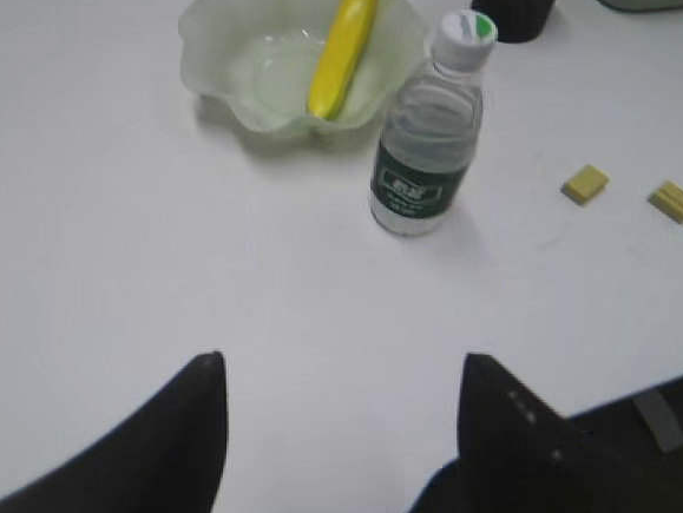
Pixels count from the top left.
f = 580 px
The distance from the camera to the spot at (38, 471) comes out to 32.9 cm.
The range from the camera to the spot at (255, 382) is 36.7 cm.
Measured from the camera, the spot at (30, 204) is 42.8 cm away.
